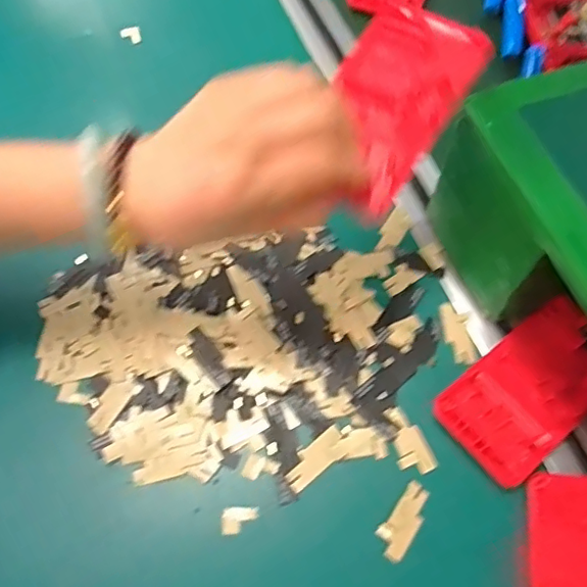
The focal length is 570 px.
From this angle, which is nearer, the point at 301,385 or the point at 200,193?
the point at 200,193

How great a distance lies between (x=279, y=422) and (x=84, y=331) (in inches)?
5.20

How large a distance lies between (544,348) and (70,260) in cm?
30.2

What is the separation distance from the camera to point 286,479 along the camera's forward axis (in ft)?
1.02

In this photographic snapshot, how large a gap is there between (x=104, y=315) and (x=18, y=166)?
0.11 metres

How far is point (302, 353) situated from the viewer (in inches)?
13.46

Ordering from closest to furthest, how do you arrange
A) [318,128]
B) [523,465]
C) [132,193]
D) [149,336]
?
[318,128] < [132,193] < [523,465] < [149,336]

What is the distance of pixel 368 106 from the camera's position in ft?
0.98

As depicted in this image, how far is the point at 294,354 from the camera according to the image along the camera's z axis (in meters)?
0.34

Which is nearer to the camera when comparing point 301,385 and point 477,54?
point 477,54

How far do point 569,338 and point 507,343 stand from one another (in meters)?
0.04

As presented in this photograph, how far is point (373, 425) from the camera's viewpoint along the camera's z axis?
32.5 cm

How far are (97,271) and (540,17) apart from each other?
394 millimetres

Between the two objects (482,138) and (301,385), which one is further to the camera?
(301,385)

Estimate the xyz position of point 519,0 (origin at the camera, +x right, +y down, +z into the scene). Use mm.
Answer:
(178, -231, 457)

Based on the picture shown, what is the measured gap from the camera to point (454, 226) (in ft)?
1.25

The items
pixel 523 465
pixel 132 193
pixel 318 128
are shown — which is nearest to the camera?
pixel 318 128

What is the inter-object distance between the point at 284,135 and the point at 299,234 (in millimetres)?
142

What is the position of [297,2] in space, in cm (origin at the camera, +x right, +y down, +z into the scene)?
(0.4, -26.4, 53.3)

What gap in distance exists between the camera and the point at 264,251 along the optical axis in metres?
0.38

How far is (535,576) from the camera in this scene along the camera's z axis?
0.929ft

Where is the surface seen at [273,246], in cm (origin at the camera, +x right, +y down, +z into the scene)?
(-1.3, -3.1, 38.1)

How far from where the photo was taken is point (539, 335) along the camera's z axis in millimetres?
342
